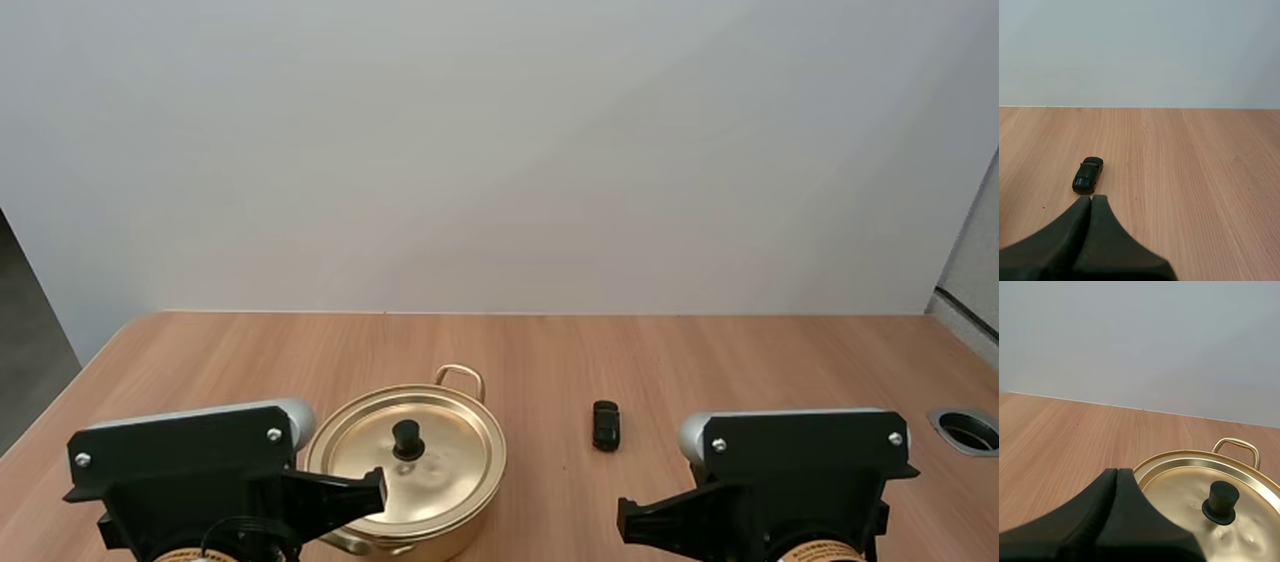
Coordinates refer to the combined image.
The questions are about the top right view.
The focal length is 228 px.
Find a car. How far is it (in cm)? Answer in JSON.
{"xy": [1086, 174], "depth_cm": 28.9}
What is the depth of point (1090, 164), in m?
0.31
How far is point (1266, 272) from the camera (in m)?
0.21
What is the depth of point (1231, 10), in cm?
37.4
